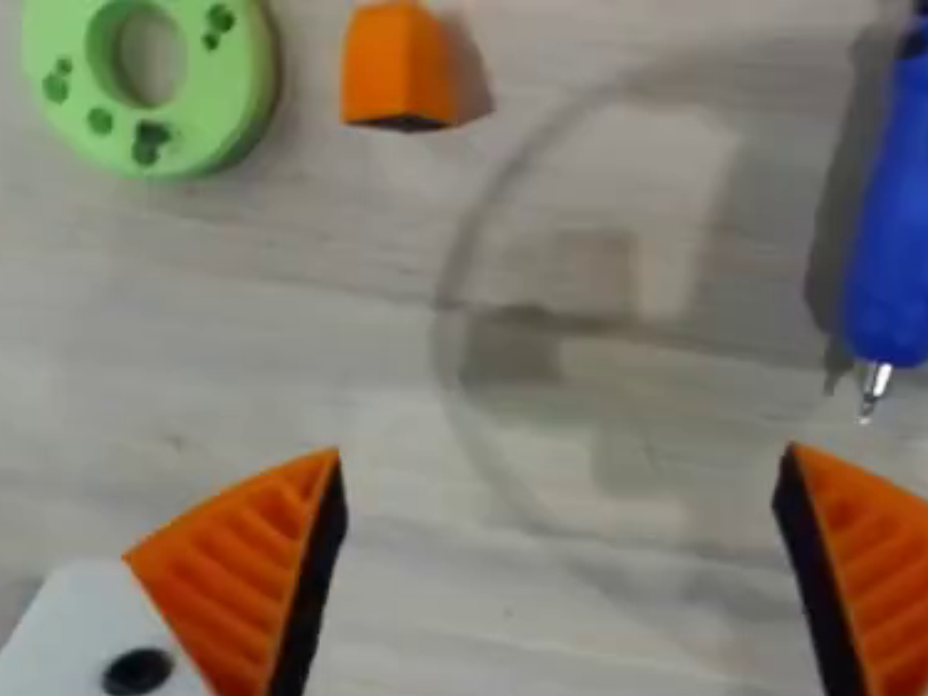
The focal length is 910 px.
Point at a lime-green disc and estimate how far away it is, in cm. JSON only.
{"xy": [171, 139], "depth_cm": 33.2}
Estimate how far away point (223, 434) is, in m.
0.386
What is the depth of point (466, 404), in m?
0.374
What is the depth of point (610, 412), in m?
0.370
